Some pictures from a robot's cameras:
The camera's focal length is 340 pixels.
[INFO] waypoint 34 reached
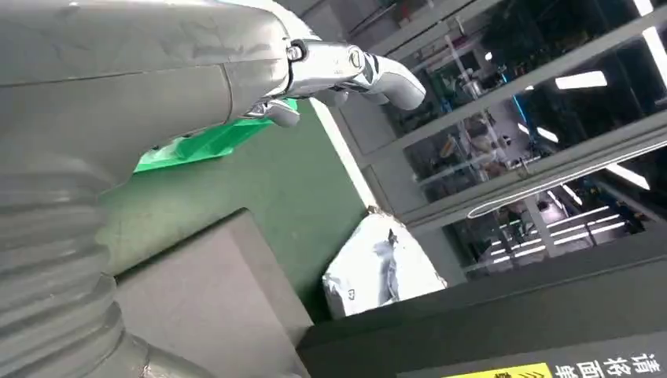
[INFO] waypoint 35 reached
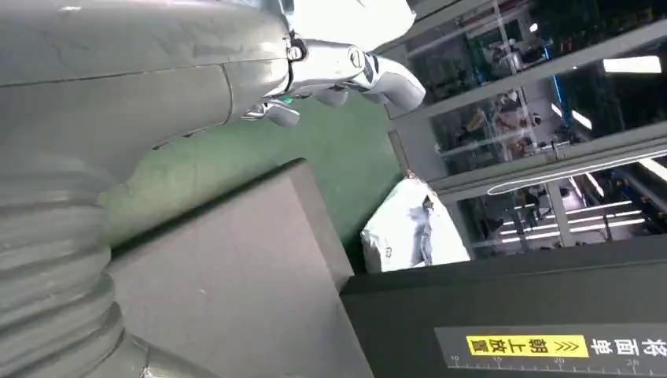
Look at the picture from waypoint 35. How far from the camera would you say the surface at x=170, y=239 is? Close to 18.6cm.
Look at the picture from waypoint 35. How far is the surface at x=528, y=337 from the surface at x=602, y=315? Roughly 5.1cm in a straight line.
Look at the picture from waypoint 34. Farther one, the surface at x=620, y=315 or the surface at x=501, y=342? The surface at x=501, y=342 is further.
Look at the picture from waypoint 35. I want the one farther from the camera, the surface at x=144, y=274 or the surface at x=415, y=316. the surface at x=415, y=316
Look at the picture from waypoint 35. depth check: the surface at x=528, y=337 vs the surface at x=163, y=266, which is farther That would be the surface at x=528, y=337.
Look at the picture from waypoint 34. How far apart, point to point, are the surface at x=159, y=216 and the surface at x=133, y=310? About 8.8cm, straight-line.
